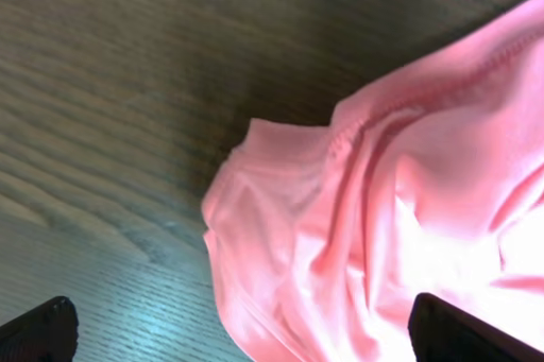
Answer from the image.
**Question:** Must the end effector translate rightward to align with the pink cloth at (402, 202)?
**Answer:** yes

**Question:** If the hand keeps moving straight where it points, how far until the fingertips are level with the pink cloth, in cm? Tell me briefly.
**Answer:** 8.9 cm or so.

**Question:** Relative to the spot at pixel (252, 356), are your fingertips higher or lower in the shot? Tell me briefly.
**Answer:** The fingertips are higher in the shot.

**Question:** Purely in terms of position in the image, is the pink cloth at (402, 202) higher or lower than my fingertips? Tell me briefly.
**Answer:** In the image, the pink cloth at (402, 202) appears higher than the fingertips.

